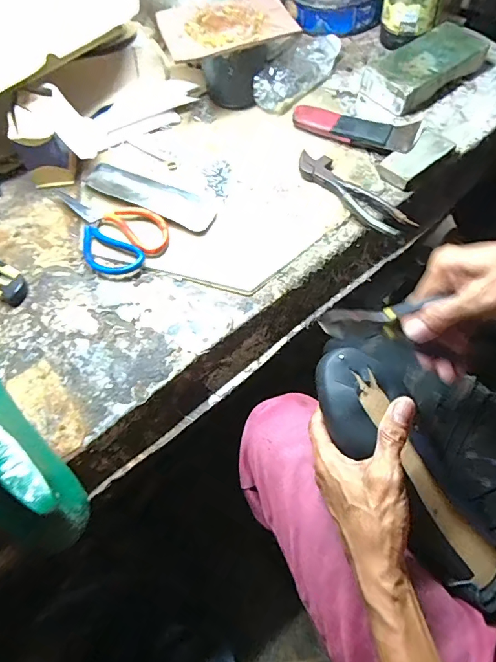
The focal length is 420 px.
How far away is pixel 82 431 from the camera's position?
428mm

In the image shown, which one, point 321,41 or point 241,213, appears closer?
point 241,213

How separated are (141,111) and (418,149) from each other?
417 millimetres

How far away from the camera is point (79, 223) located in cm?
57.5

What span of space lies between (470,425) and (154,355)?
341mm

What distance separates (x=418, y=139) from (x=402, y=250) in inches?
6.05

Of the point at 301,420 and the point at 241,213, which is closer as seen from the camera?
the point at 301,420

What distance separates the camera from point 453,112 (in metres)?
0.630

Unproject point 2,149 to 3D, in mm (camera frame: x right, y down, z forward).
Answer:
(-364, -269, 635)

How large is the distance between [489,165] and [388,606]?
67.6cm

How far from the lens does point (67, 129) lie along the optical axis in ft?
1.879

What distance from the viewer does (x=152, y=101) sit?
0.673 meters

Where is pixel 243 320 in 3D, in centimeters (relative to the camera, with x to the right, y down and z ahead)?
(-0.5, -1.2, 48.3)

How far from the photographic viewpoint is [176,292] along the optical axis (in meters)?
0.508

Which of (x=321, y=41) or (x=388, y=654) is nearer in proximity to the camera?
(x=388, y=654)

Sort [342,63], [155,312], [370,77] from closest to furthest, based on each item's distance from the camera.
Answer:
[155,312] → [370,77] → [342,63]

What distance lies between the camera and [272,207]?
570 millimetres

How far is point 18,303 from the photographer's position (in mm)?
514

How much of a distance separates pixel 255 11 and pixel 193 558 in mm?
955

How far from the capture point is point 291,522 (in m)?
0.438

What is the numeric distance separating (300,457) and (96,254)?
1.150 feet

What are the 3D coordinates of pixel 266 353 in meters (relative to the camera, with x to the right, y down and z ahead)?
(0.023, 0.027, 0.520)

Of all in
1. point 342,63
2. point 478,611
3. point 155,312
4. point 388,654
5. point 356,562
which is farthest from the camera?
point 342,63
